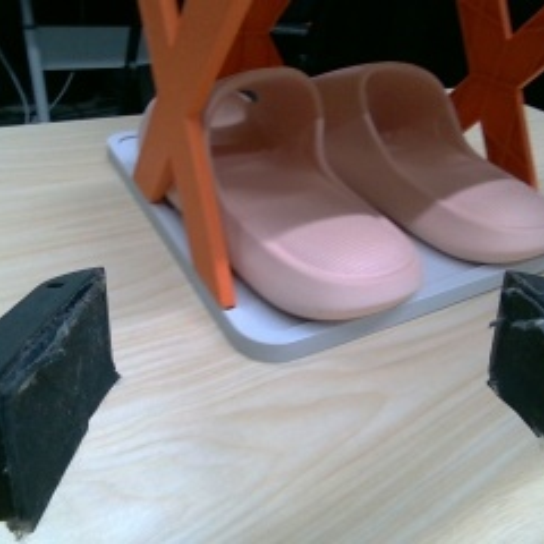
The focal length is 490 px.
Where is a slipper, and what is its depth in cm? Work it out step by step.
Position in the image: (402, 157)
Opposite edges: (336, 71), (513, 262)
Apparent size = √((513 − 336)² + (262 − 71)²) = 260 px
Physical size ≈ 16.6 cm
Depth = focal length × physical size ÷ apparent size = 490 × 16.6 ÷ 260 = 31.3 cm
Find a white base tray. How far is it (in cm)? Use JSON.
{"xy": [268, 334], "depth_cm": 22.5}
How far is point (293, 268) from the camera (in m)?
0.22
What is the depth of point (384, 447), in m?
0.20
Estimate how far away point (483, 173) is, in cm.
31.2
